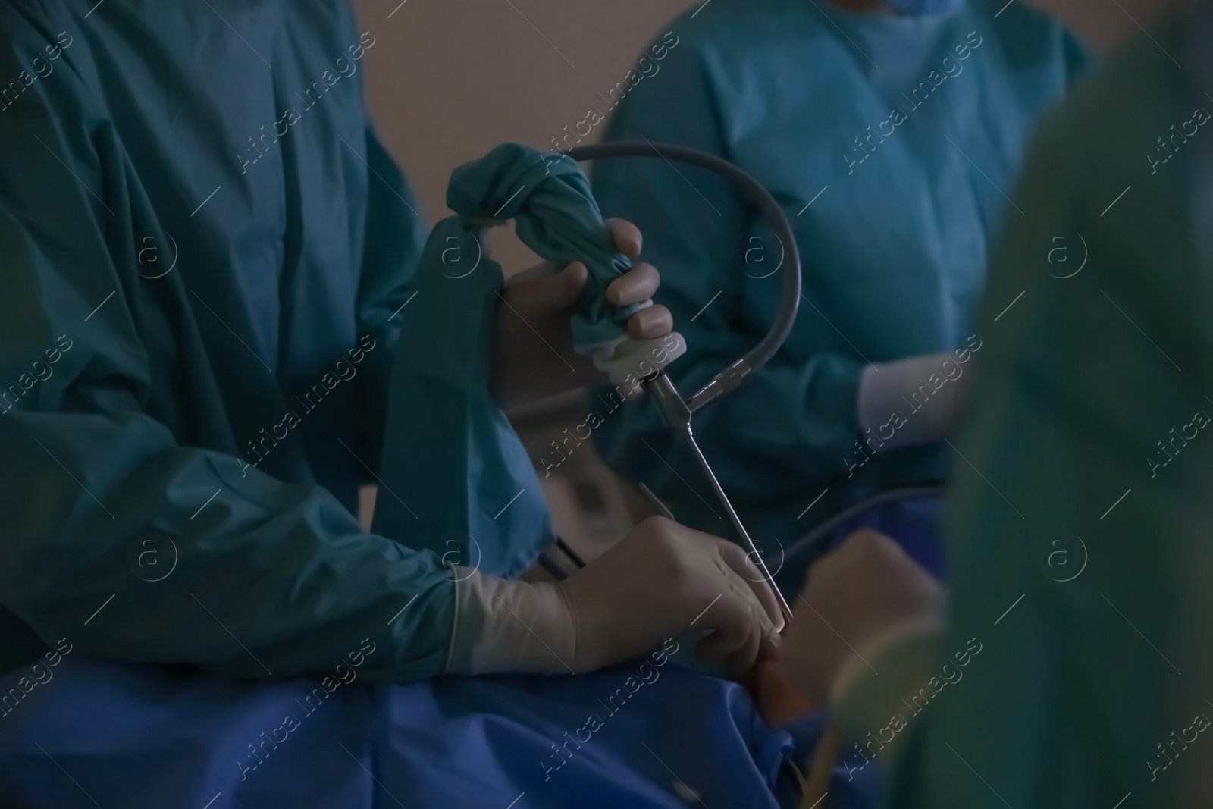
**distance from camera to the white latex glove at (619, 609)?**
97.7 cm.

